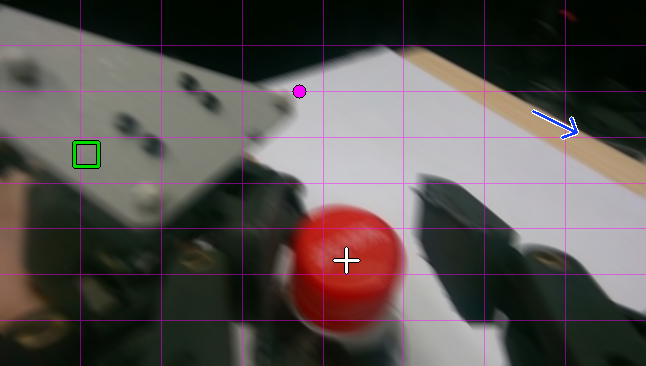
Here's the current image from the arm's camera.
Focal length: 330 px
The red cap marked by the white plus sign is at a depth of 0.089m.
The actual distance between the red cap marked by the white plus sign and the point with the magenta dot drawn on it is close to 0.442m.
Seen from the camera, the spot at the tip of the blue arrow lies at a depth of 0.473m.
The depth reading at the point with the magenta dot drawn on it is 0.499m.
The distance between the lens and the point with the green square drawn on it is 0.064m.
